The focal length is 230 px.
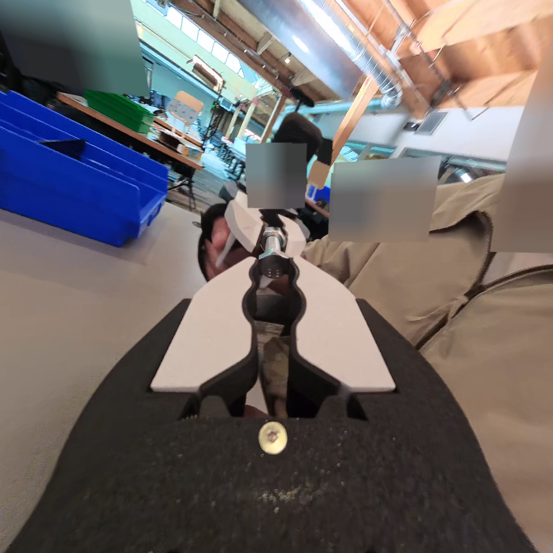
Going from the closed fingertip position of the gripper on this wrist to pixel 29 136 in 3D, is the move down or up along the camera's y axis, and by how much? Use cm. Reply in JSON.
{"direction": "up", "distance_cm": 23.1}

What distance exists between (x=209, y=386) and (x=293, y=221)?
0.631ft

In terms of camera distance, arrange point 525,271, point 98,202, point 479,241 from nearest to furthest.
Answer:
1. point 525,271
2. point 479,241
3. point 98,202

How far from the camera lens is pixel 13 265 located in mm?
237

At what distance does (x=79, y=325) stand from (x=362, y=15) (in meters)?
4.827

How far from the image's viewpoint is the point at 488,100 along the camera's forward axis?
3089 mm

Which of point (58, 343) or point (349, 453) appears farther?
point (58, 343)

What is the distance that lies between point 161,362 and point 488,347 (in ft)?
0.965

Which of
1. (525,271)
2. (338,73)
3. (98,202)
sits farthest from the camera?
(338,73)

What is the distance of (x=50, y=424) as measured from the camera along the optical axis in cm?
15.5

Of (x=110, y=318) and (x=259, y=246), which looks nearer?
(x=259, y=246)

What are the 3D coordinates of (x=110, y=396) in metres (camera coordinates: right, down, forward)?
(-0.043, 0.031, 0.060)

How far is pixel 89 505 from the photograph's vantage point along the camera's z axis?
4.0 cm

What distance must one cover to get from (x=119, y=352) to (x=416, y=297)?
0.344 meters

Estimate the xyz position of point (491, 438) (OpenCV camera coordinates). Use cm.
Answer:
(18.1, 13.7, 19.6)

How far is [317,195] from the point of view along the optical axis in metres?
2.548

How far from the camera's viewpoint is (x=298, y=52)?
3.366 meters

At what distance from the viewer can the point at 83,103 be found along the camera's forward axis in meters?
1.260

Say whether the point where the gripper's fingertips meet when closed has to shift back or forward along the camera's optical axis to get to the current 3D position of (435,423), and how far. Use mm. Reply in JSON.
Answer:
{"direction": "back", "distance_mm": 88}

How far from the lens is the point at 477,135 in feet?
10.280

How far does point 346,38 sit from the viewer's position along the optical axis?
2.921m

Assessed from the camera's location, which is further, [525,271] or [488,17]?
[488,17]

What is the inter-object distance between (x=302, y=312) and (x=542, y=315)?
0.868ft

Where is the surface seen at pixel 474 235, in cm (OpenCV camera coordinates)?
(24.8, -5.1, 29.1)

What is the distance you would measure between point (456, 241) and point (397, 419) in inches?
12.97

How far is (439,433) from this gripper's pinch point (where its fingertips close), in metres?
0.108

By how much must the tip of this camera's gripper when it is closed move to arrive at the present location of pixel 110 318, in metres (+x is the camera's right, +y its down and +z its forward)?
(-0.173, 0.054, 0.100)
